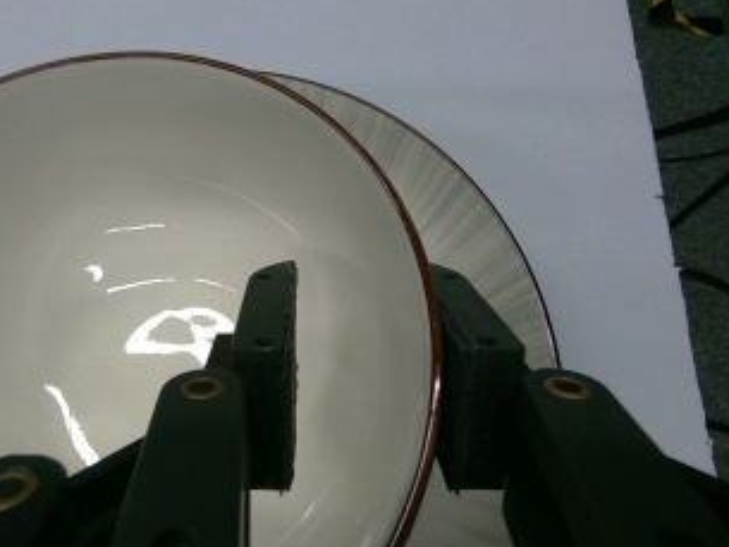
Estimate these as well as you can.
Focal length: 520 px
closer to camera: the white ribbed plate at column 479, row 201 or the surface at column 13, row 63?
The white ribbed plate at column 479, row 201
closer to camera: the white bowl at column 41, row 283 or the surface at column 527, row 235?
The white bowl at column 41, row 283
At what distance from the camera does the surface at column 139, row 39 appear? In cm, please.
19 cm
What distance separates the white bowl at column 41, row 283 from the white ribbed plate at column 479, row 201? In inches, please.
5 in
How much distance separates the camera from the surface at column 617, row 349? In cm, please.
15 cm
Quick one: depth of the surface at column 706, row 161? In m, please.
1.04 m
